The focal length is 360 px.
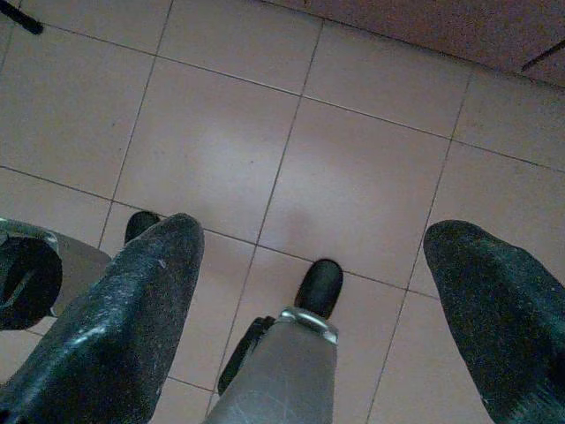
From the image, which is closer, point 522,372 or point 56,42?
point 522,372

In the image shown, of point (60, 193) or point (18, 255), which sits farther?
point (60, 193)

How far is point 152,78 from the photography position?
0.677 metres

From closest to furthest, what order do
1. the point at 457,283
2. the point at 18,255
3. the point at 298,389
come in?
the point at 457,283
the point at 298,389
the point at 18,255

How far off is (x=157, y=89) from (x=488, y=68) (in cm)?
62.3

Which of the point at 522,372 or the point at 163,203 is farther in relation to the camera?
the point at 163,203

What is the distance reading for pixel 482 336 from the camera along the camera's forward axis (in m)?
0.074

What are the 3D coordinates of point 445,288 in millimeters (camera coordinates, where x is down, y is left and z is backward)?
(21, -41, -91)

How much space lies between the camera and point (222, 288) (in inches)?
26.33

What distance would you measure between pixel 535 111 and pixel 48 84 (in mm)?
920

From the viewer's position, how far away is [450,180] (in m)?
0.664

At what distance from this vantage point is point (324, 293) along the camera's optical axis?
641mm

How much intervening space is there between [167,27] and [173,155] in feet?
0.803

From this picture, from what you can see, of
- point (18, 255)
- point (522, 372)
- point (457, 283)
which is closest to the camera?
point (522, 372)

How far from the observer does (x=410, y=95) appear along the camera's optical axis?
2.187ft

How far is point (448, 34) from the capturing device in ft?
1.895

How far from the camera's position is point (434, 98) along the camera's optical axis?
0.665 m

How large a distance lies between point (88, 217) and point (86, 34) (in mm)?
351

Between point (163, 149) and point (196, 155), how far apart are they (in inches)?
2.49

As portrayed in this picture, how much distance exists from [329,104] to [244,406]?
0.588 m

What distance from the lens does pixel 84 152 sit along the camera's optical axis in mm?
676

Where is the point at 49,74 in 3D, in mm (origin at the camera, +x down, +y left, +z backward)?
(-254, 449, -679)

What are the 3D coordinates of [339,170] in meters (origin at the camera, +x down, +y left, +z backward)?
(-0.068, -0.105, -0.669)
